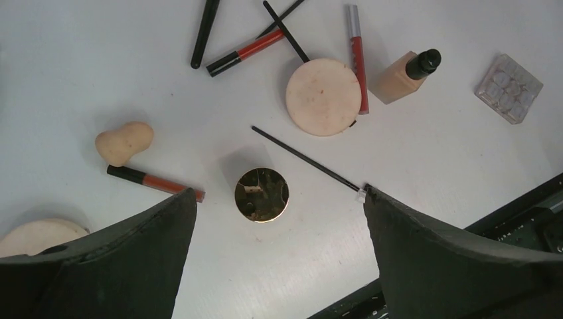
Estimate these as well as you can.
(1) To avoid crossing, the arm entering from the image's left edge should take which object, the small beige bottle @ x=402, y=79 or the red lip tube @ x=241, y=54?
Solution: the red lip tube
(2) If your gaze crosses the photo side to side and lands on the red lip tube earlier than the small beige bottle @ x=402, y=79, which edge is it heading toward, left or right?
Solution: right
